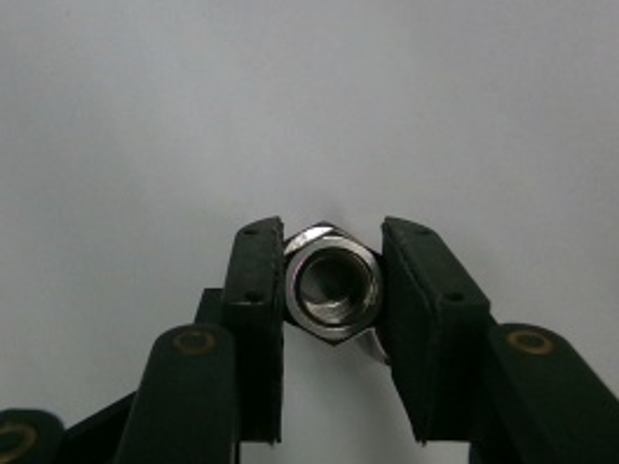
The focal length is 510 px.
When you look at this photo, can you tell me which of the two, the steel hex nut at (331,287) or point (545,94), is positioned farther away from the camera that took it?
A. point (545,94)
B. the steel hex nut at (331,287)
A.
